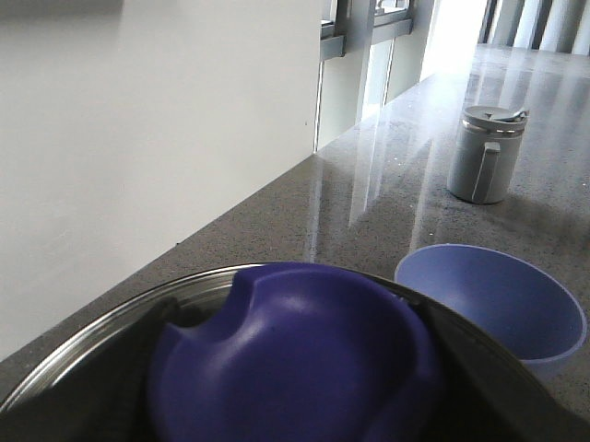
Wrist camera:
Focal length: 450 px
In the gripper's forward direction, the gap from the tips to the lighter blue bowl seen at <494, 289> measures 28.8 centimetres.
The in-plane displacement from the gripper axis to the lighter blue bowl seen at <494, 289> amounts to 19.8 centimetres to the right and 16.4 centimetres down.
